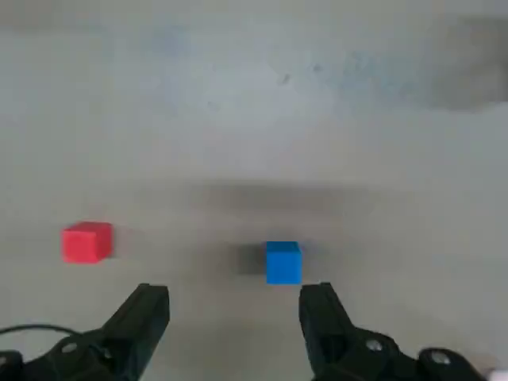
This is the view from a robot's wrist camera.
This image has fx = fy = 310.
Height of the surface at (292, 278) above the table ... 4.2 cm.
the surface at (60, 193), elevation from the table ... 0.0 cm.
